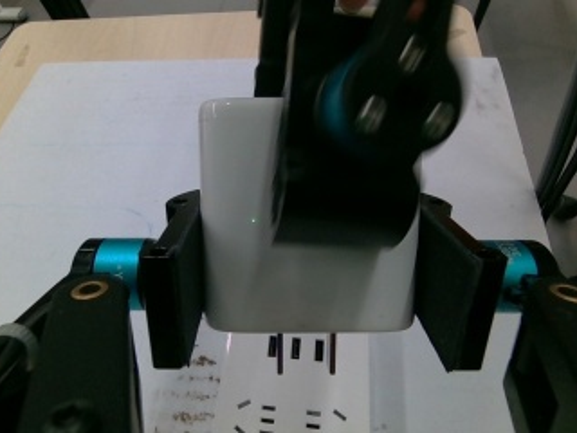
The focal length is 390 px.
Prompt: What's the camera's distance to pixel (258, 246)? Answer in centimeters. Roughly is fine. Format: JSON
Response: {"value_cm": 9}

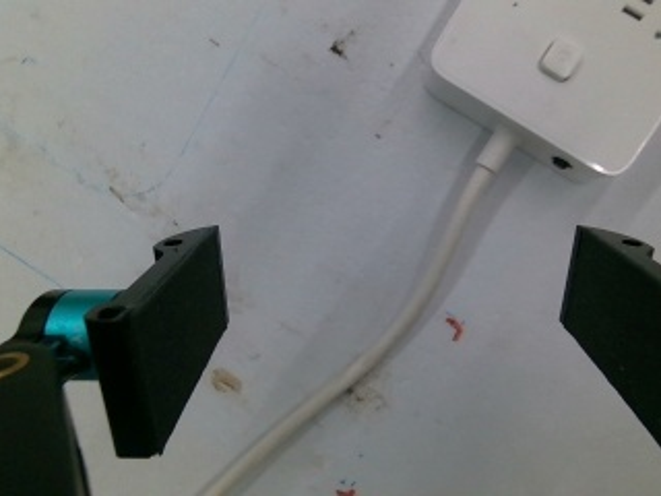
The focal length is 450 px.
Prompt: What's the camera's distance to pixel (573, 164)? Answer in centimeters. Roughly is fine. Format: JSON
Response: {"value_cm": 17}

